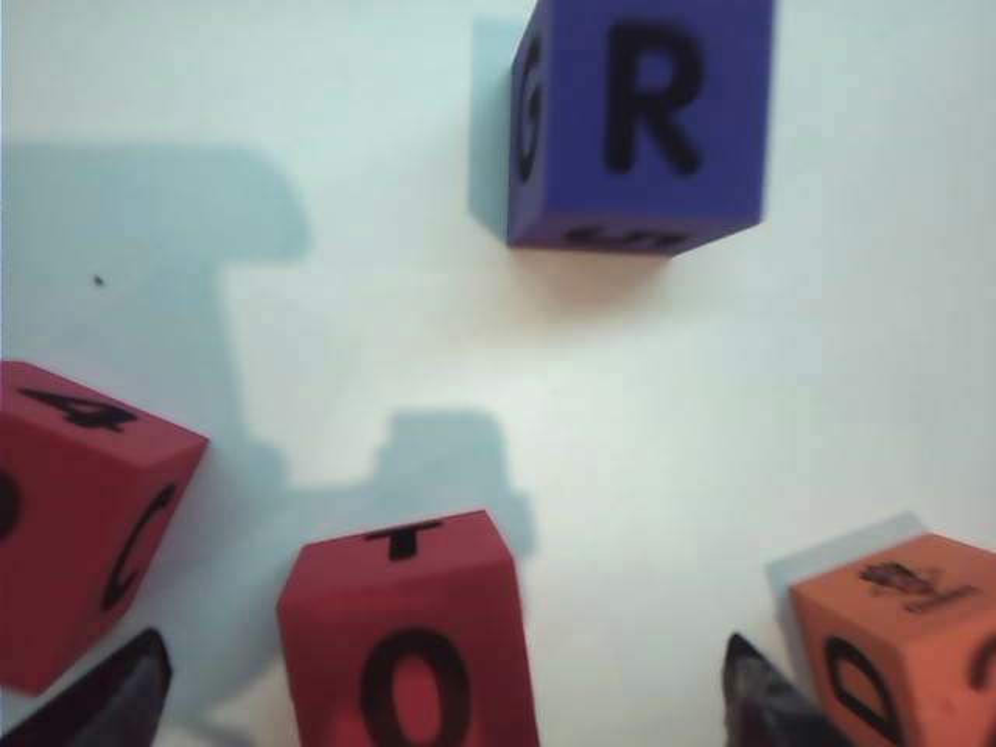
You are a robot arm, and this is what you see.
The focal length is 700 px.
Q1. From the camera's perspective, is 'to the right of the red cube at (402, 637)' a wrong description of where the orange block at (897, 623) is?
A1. no

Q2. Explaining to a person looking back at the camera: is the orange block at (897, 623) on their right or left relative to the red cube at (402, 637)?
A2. left

